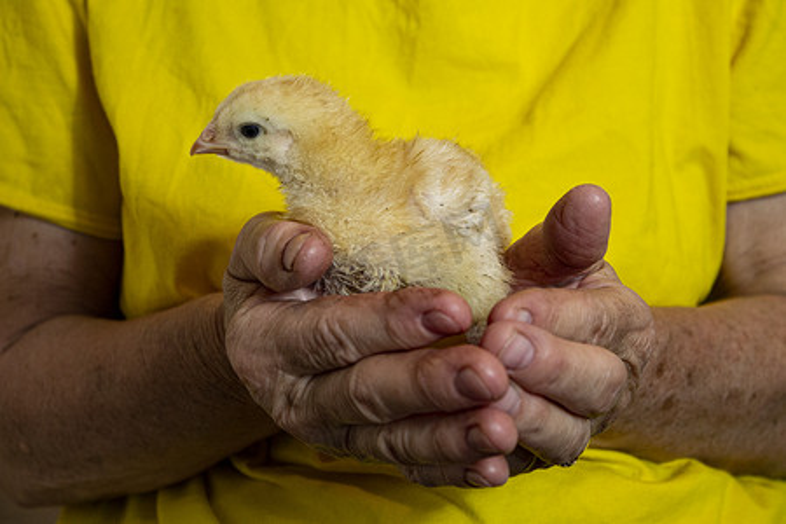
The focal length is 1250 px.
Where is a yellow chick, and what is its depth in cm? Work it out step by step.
Location: (372, 193)
Edge pixels: (226, 98), (509, 280)
Size in the image = √((509 − 226)² + (280 − 98)²) = 336 px
Actual size ≈ 11.5 cm
Depth = focal length × actual size ÷ size in the image = 1250 × 11.5 ÷ 336 = 42.8 cm
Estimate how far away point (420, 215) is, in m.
0.421
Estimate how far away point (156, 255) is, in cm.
55.8
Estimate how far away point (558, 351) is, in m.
0.388
